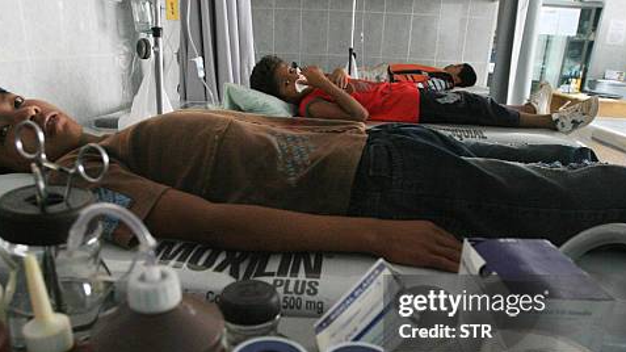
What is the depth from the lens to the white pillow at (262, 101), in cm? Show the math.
Edge pixels: (223, 95), (293, 107)
Actual span parallel to the image plane ≈ 29.1 cm
Span in the image = √((293 - 223)² + (107 - 95)²) = 71 px
Focal length ≈ 460 px
Distance from the camera = focal length · actual span / span in the image = 460 · 29.1 / 71 = 188.5 cm
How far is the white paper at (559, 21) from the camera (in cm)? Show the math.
Edge pixels: (539, 21), (579, 21)
Actual span parallel to the image plane ≈ 31.2 cm
Span in the image = 579 - 539 = 40 px
Distance from the camera = focal length · actual span / span in the image = 460 · 31.2 / 40 = 358.8 cm
